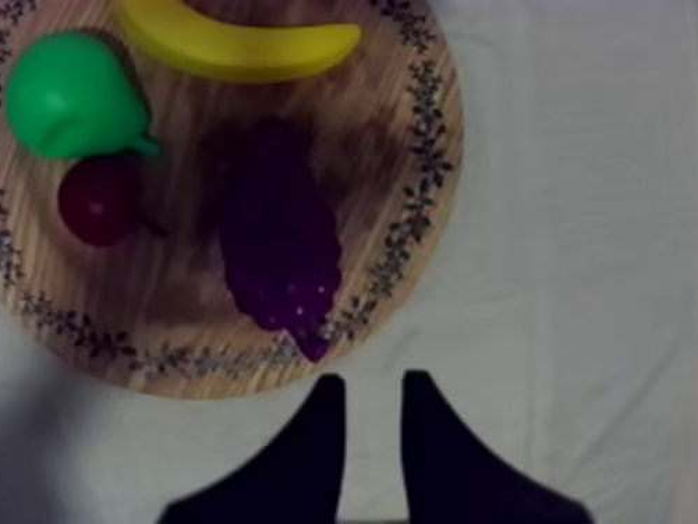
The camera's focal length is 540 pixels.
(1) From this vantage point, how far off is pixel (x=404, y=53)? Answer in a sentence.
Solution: As far as I can tell, pixel (x=404, y=53) is 0.296 metres from the camera.
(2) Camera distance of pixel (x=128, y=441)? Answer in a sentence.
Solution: Pixel (x=128, y=441) sits 0.316 metres from the camera.
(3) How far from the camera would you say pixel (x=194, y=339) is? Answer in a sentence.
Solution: The estimated depth of pixel (x=194, y=339) from the camera is 0.305 metres.
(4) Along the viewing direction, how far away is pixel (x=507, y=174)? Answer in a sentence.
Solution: The depth of pixel (x=507, y=174) is 0.334 metres.
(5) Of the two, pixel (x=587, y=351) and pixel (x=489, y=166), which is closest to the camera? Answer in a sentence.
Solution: Between pixel (x=587, y=351) and pixel (x=489, y=166), the lens is nearest to pixel (x=489, y=166).
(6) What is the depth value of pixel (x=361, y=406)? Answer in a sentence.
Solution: The depth at pixel (x=361, y=406) is 0.348 metres.
